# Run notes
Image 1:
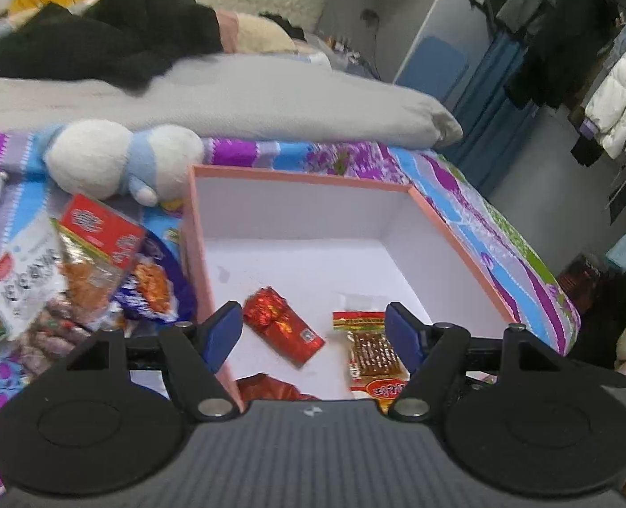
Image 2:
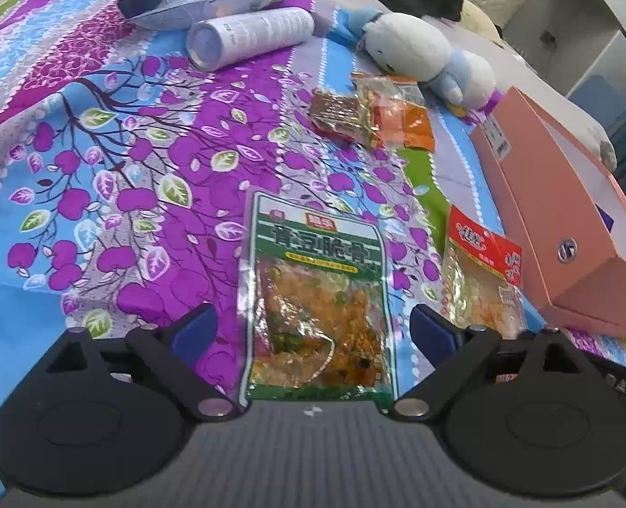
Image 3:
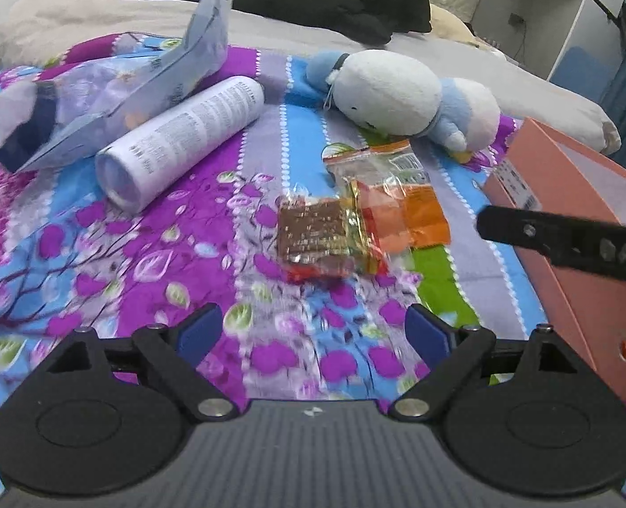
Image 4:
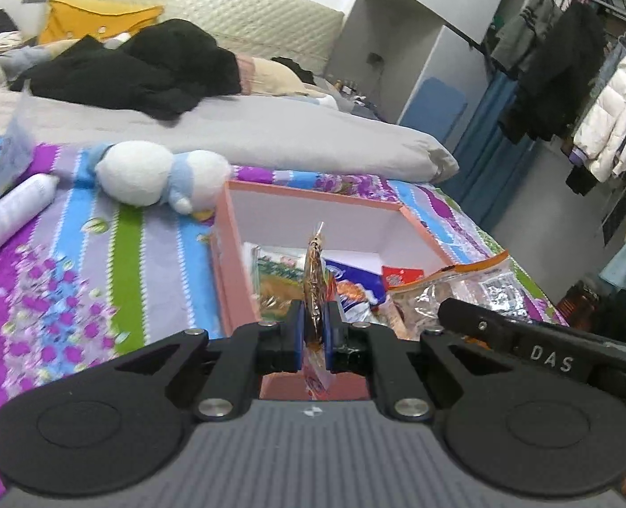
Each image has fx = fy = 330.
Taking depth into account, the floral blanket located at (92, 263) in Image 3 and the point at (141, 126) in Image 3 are 115 mm apart.
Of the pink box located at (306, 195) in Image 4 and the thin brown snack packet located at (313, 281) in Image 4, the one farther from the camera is the pink box.
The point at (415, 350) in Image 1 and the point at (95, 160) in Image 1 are 401 mm apart.
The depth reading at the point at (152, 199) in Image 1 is 391 mm.
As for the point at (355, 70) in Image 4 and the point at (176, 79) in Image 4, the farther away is the point at (355, 70) in Image 4.
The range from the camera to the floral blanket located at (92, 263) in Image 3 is 194 mm.
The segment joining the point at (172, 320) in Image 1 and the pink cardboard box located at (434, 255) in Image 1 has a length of 361 mm.
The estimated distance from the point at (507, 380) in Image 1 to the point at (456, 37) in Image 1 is 2307 mm.
